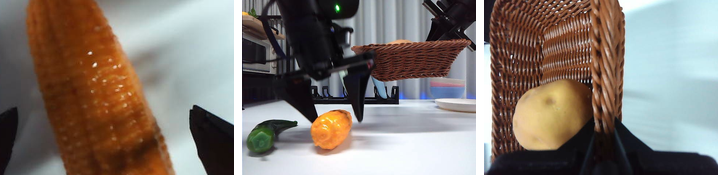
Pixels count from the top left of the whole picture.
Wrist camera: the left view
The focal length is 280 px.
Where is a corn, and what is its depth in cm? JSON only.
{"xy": [97, 115], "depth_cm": 12.1}
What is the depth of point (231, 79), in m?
0.18
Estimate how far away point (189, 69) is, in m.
0.18
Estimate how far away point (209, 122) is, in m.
0.11
